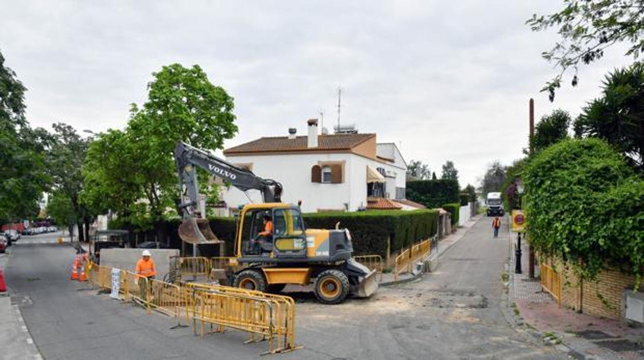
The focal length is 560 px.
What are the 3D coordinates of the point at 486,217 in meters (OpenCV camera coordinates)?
(21.48, 4.87, 73.25)

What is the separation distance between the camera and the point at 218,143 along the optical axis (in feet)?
89.7

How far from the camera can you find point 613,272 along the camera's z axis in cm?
1284

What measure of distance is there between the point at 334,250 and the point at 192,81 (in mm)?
13420

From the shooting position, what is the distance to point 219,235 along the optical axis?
28.0 meters

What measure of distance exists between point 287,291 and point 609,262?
34.4ft

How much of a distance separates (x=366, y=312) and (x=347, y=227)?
31.0 feet

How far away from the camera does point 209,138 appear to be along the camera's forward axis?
26562 millimetres

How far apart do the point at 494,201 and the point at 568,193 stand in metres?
60.5

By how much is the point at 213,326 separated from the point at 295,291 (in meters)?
6.30

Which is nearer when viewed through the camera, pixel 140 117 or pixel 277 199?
pixel 277 199

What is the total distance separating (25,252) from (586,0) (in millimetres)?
43193

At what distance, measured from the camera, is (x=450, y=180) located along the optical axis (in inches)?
2559

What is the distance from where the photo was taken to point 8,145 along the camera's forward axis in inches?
866

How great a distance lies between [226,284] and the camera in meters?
18.0

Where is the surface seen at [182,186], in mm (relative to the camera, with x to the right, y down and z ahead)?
(-4574, 211, 18422)

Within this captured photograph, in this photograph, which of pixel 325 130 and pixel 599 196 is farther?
pixel 325 130

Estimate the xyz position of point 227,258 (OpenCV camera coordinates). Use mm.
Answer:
(-4058, 3351, 24094)

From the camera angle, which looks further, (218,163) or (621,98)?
(218,163)

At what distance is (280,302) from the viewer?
36.5 ft

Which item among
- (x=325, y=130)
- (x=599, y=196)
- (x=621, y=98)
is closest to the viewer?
(x=599, y=196)

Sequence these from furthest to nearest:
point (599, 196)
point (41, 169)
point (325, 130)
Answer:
point (325, 130) > point (41, 169) > point (599, 196)

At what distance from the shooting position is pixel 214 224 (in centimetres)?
2808
